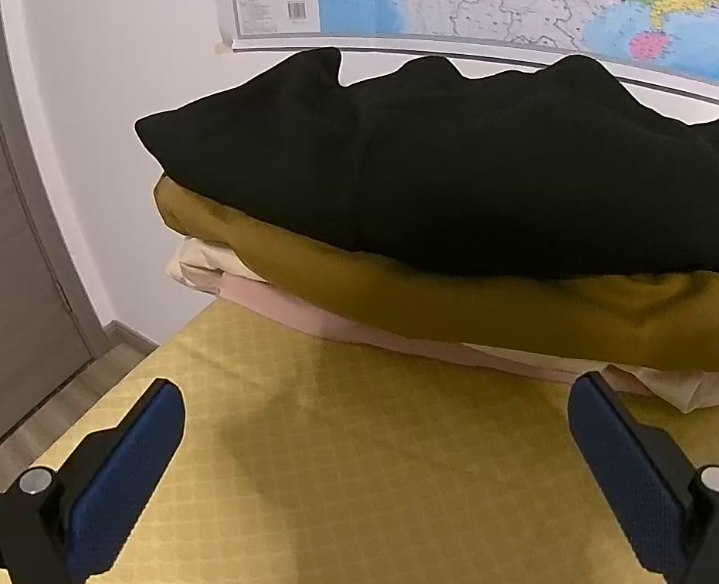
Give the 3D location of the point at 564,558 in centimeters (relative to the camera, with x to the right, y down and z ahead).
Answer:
(9.5, 12.9, 18.5)

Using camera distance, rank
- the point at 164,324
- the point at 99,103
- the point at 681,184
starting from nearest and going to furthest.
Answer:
the point at 681,184 → the point at 99,103 → the point at 164,324

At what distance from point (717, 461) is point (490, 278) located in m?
0.181

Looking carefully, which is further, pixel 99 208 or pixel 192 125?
pixel 99 208

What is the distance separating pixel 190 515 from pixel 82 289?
3.741ft

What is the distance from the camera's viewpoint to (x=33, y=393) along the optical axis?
1.098 meters

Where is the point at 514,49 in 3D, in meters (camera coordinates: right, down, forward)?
(0.154, -0.236, 0.408)

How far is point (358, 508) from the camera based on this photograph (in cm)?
22.2

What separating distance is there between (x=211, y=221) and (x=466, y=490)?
23.7 centimetres

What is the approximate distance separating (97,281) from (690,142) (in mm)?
1327

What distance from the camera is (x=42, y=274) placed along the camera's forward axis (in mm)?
1027

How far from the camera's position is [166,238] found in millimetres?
905

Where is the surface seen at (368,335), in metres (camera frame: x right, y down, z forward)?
(0.006, 0.028, 0.303)

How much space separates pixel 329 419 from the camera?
26.7 cm

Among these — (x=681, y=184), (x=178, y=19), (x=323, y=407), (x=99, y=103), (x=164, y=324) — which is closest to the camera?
(x=681, y=184)

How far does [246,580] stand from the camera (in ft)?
0.627

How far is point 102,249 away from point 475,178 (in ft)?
3.724

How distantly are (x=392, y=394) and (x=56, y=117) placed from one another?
1.060m

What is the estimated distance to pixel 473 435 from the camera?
0.250 m

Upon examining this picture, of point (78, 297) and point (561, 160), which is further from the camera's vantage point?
point (78, 297)

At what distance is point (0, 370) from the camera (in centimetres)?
98.8

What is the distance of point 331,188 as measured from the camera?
0.253 metres

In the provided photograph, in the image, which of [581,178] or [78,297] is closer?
[581,178]
